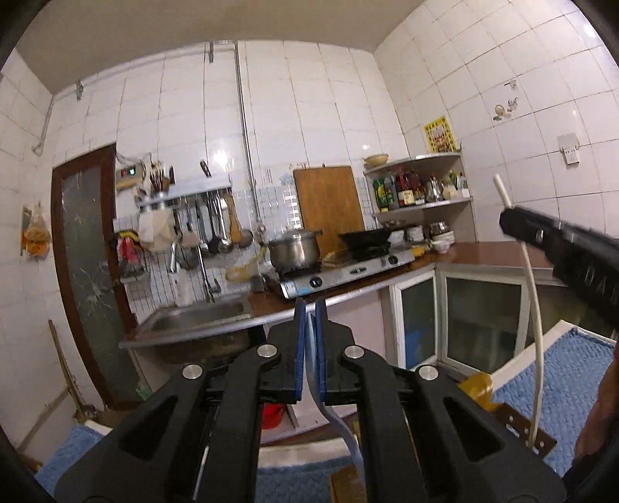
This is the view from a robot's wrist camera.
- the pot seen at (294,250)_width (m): 0.230
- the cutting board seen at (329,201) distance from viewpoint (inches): 61.1
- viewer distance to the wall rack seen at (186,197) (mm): 1228
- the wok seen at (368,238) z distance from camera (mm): 1215
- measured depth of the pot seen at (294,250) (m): 1.084
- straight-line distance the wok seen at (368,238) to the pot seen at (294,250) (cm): 39.8
